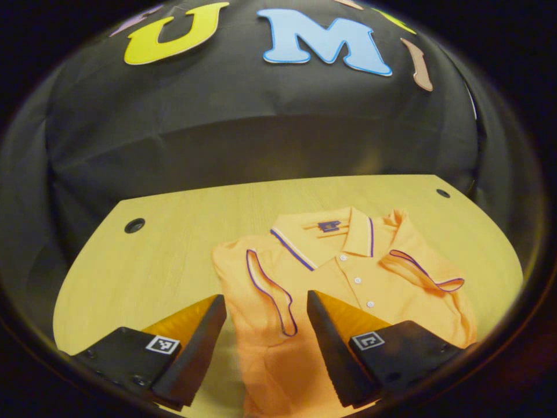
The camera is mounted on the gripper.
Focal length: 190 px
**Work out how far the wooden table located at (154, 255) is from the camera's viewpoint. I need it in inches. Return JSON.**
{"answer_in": 9.7}

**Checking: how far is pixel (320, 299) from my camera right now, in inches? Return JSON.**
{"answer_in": 4.9}

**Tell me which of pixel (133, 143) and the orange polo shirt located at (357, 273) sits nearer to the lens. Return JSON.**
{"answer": "orange polo shirt located at (357, 273)"}

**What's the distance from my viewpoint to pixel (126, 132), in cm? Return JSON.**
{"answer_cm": 34.6}

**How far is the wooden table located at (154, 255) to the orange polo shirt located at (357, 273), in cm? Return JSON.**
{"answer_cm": 31.0}

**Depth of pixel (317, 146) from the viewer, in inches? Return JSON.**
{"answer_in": 17.7}

